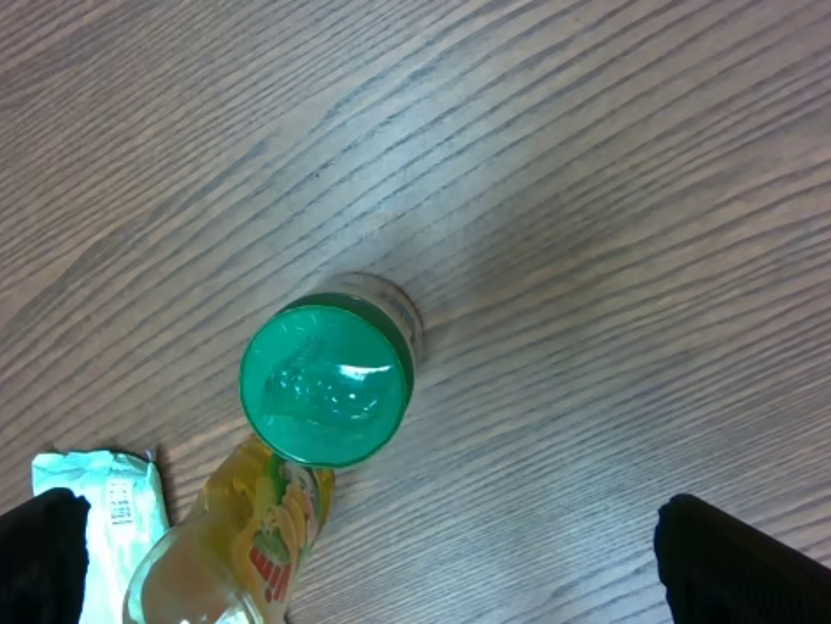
Relative to my fingertips, how far to the side is the green-lidded jar located at (325, 381)?
[A] right 0.9 inches [B] left 0.9 inches
[B] left 0.9 inches
How should I move, left or right, to get my gripper in line with the yellow bottle located at (244, 544)?
[A] left [B] right
[A] left
How far ahead of the fingertips is the green-lidded jar located at (325, 381), measured along the gripper's pointing direction?
[A] 4.4 inches [B] 2.3 inches
[A] 4.4 inches
